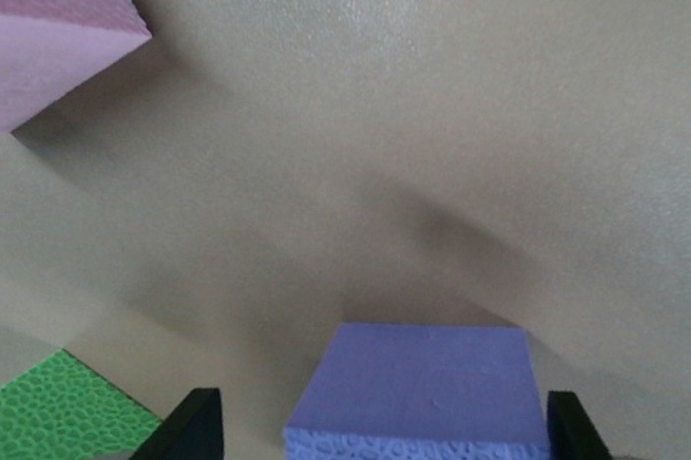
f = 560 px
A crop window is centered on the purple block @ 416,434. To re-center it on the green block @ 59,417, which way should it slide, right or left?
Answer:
Left.
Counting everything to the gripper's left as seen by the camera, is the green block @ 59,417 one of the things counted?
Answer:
Yes.
